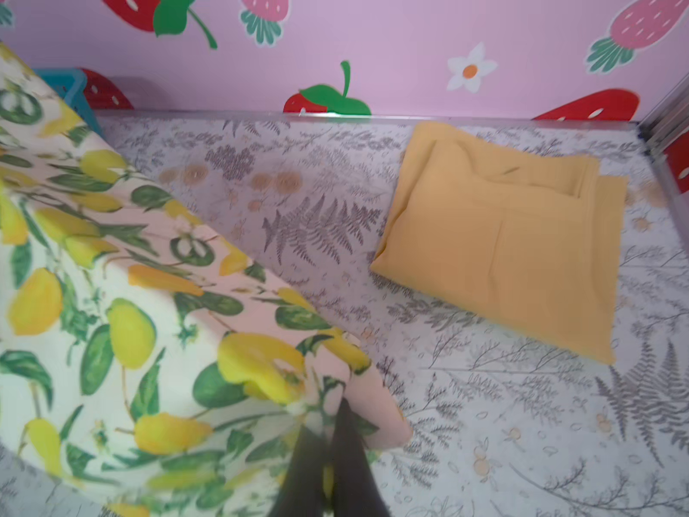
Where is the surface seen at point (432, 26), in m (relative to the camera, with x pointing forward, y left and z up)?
(0.365, -0.110, 0.273)

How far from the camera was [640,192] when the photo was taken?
0.379m

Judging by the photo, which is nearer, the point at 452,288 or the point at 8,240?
the point at 8,240

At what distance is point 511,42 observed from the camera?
371 mm

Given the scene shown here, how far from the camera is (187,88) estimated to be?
471 mm

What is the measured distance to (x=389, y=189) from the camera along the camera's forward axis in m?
0.398

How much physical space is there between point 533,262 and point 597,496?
193 millimetres

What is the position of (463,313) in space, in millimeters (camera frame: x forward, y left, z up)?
(327, -130, -56)

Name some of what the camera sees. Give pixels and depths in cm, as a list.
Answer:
- mustard skirt (498, 238): 33.6 cm

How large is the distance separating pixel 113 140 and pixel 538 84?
65.8cm

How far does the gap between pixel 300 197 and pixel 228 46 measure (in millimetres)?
236

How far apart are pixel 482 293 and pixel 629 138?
323 millimetres

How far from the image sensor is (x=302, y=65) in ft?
1.380

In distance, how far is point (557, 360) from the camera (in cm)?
30.4

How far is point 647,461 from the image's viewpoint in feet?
0.879

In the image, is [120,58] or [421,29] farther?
[120,58]

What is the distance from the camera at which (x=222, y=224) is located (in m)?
0.385

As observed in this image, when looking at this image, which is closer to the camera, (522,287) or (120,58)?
(522,287)
